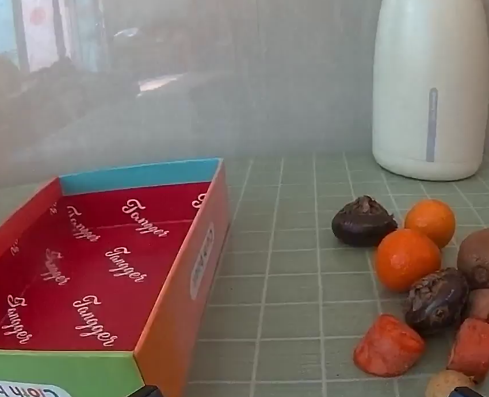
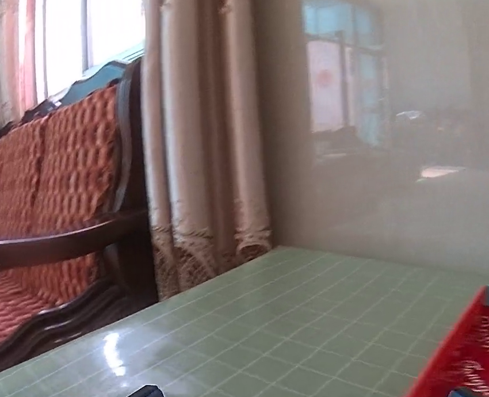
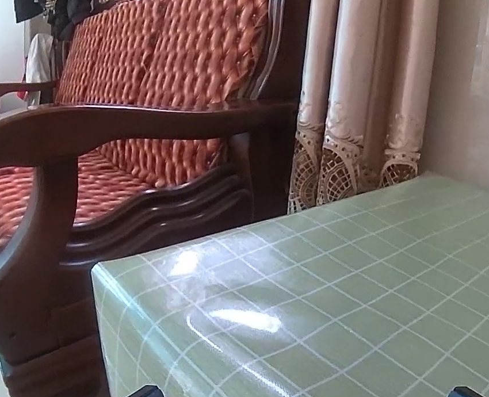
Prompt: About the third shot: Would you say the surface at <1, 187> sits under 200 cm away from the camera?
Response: yes

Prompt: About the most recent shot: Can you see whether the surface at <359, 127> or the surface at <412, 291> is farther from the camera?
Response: the surface at <359, 127>

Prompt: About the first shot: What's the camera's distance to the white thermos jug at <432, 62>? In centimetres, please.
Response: 37.7 cm

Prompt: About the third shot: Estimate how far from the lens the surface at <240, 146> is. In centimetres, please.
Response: 77.2 cm

